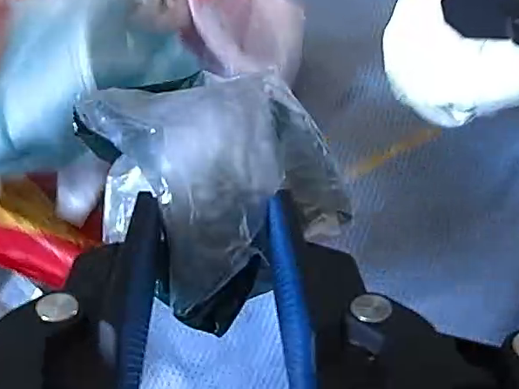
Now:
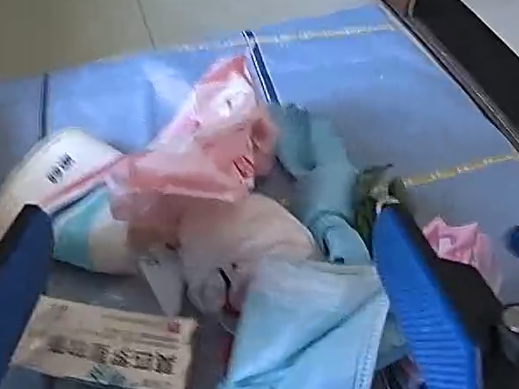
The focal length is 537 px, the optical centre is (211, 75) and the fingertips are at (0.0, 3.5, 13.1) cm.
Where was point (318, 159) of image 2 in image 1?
out of view
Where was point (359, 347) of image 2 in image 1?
[74, 40]
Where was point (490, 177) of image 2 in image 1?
out of view
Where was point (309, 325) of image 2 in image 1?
[37, 43]
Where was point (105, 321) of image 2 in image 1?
out of view
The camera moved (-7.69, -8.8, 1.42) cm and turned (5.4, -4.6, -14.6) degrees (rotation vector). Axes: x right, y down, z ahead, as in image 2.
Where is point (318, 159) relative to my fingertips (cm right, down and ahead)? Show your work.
Match in image 1: out of view, so can't triangulate
Depth ≈ 29.9 cm
Right of the camera ≈ 6.1 cm
Down from the camera ≈ 4.8 cm
From the fingertips = (right, down, depth) - fingertips = (6.1, 4.8, 29.9) - (0.0, 3.5, 13.1) = (6.1, 1.3, 16.8) cm
Between the fingers? no
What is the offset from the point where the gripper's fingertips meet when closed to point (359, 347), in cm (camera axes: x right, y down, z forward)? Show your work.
Match in image 1: (74, 40)
Lens distortion: too large to triangulate
Depth ≈ 16.2 cm
Right of the camera ≈ 5.1 cm
Down from the camera ≈ 9.3 cm
From the fingertips = (right, down, depth) - fingertips = (5.1, 9.3, 16.2) - (0.0, 3.5, 13.1) = (5.1, 5.8, 3.1) cm
Between the fingers? no
